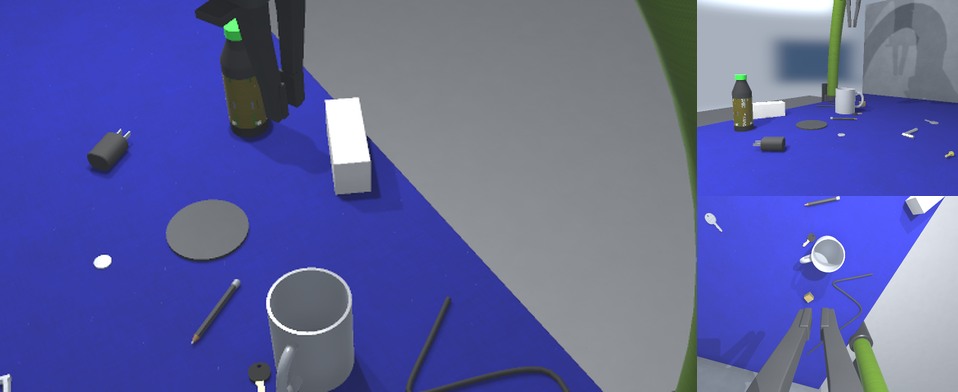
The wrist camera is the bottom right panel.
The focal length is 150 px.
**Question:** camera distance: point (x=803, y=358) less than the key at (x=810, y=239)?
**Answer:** no

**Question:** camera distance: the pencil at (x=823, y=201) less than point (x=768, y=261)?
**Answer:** yes

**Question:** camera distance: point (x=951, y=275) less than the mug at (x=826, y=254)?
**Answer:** no

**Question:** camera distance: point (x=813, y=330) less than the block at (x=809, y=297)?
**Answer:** no

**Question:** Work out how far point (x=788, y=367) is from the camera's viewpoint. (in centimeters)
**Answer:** 7.5 cm or so.

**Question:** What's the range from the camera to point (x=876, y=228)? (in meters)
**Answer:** 0.416 m from the camera.

